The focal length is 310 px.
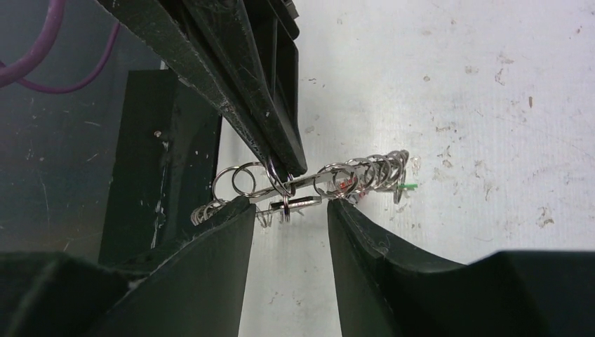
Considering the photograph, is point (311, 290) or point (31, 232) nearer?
point (311, 290)

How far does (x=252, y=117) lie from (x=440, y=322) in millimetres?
108

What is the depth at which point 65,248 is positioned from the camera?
372 millimetres

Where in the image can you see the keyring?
(368, 173)

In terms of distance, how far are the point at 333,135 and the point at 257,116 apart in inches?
8.91

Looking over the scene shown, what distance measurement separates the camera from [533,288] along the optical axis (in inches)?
1.24

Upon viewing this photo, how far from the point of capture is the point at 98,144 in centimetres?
39.2

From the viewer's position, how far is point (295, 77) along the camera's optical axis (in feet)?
0.542

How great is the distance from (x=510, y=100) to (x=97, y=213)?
49.7 cm

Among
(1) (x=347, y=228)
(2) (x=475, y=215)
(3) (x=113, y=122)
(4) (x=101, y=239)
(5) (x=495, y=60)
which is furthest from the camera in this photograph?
(3) (x=113, y=122)

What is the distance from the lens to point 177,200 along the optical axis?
0.362 meters

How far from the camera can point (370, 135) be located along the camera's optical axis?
0.343 meters

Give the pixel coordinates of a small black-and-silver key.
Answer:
[295,203]

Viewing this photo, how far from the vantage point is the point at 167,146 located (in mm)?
376

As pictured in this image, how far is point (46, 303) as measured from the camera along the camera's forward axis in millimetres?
32

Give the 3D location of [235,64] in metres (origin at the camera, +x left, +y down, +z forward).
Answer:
(0.024, -0.041, 0.122)

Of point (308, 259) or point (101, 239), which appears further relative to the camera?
point (101, 239)

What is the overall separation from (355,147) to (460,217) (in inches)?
5.17

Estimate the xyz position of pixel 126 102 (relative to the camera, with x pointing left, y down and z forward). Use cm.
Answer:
(22.1, -8.5, 39.6)
